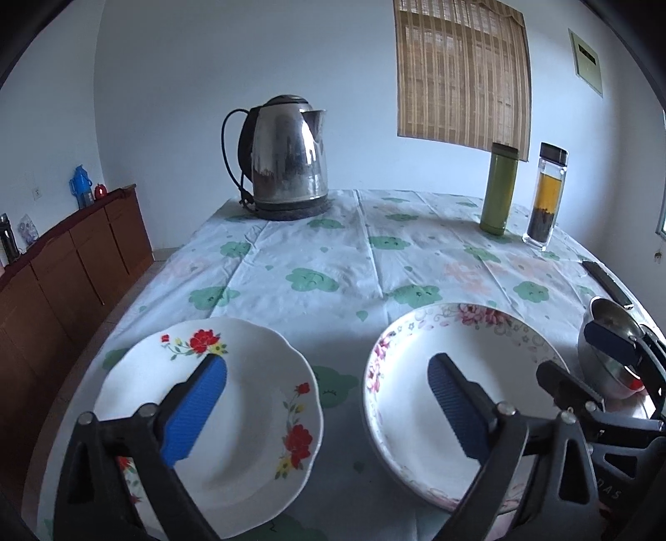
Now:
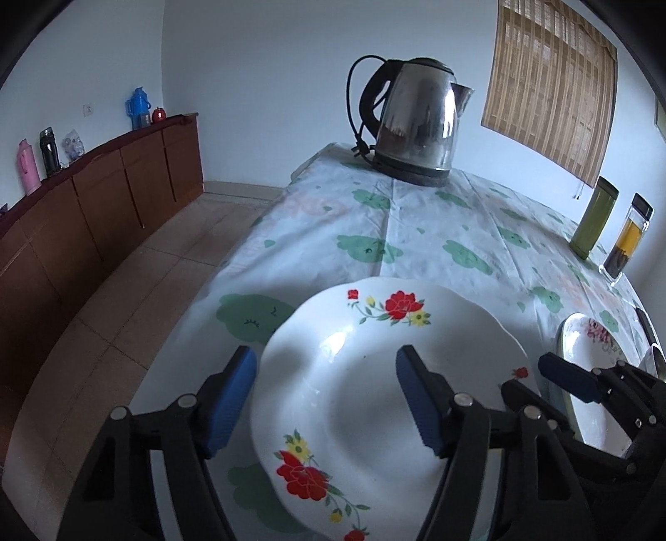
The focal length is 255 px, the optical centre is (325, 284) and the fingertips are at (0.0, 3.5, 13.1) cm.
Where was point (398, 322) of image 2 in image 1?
[202, 355]
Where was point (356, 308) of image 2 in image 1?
[168, 349]
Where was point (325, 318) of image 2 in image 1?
[146, 357]
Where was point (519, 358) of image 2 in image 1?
[304, 373]
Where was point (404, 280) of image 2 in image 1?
[207, 320]
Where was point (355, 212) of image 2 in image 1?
[214, 266]
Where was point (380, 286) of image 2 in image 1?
[185, 329]
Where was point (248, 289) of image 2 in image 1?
[122, 345]
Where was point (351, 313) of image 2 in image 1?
[164, 352]
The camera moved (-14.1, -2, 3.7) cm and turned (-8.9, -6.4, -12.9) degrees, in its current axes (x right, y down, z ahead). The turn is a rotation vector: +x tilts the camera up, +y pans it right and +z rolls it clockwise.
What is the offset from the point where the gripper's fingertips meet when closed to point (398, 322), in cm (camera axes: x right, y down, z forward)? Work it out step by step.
Same point in image 1: (202, 355)
Lens distortion: too large to triangulate
Estimated depth ≈ 17.0 cm
Right of the camera ≈ 5.1 cm
Down from the camera ≈ 2.7 cm
From the fingertips = (right, down, depth) - fingertips = (5.1, 2.7, 17.0) - (0.0, 3.5, 13.1) = (5.1, -0.8, 3.9) cm
Between the fingers? no
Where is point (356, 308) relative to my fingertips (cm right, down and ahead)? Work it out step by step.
Same point in image 1: (168, 349)
Lens distortion: too large to triangulate
Estimated depth ≈ 16.6 cm
Right of the camera = (x - centre x) · depth / focal length = (356 - 325) · 16.6 / 255 = 2.0 cm
Down from the camera = (y - centre y) · depth / focal length = (308 - 284) · 16.6 / 255 = 1.6 cm
From the fingertips = (right, down, depth) - fingertips = (2.0, 1.6, 16.6) - (0.0, 3.5, 13.1) = (2.0, -1.9, 3.5) cm
Between the fingers? no
